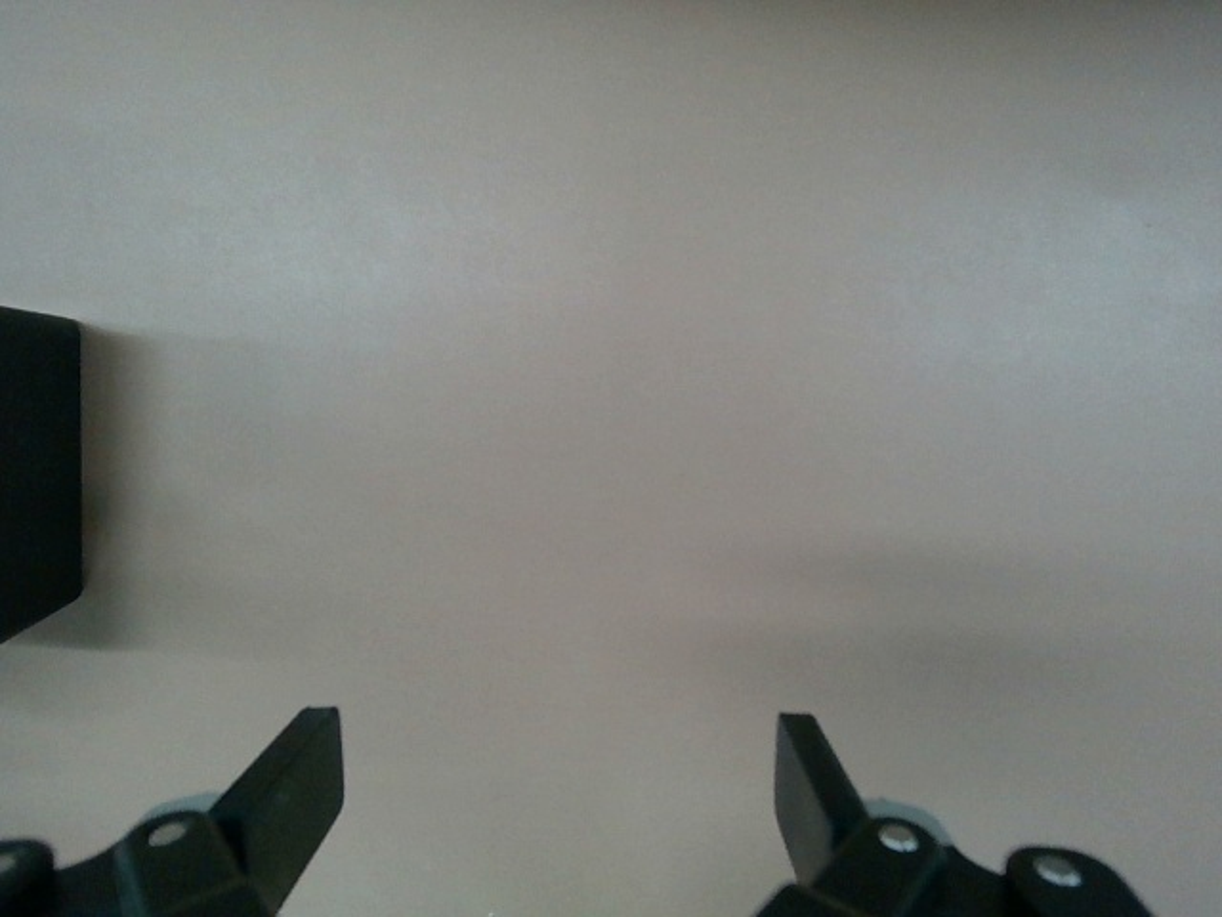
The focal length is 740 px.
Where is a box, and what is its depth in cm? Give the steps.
Pixel: (37, 478)
Endpoints: (42, 314), (42, 619)
Span in the image = 619 - 314 = 305 px
Actual span: about 21.8 cm
Depth = focal length * actual span / span in the image = 740 * 21.8 / 305 = 52.9 cm
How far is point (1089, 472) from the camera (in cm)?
56.4
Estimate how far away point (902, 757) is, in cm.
59.2
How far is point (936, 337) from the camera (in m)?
0.552
